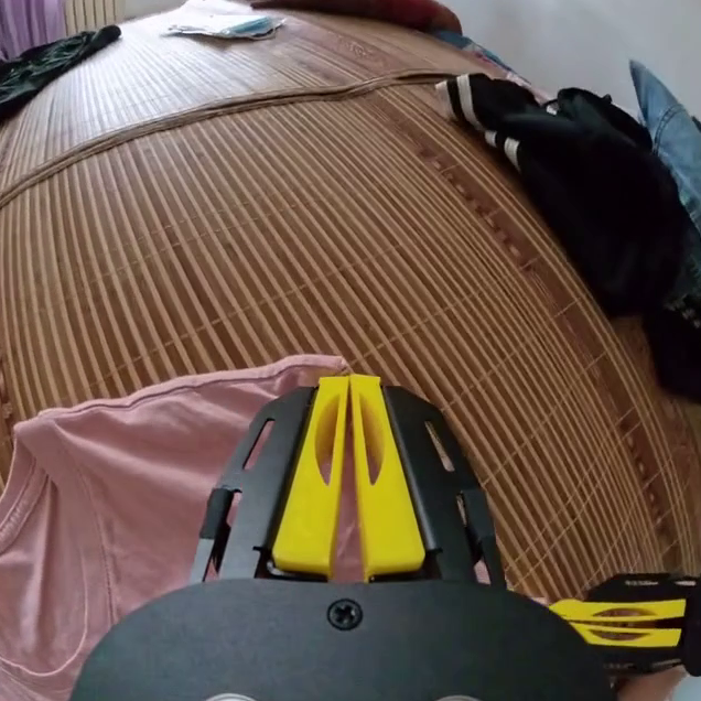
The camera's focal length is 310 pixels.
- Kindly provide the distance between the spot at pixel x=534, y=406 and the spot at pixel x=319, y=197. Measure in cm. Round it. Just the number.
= 35
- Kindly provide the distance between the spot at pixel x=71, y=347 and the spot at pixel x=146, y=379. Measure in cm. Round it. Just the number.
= 9
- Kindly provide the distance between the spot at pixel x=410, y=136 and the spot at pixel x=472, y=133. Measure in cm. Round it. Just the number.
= 12
